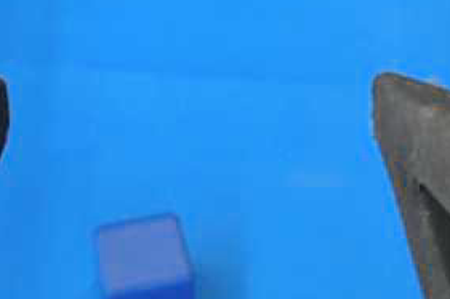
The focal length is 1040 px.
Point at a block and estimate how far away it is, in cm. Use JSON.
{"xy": [144, 275], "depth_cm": 45.6}
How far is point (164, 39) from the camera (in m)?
0.608
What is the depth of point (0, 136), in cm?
15.5
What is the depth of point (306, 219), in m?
0.528
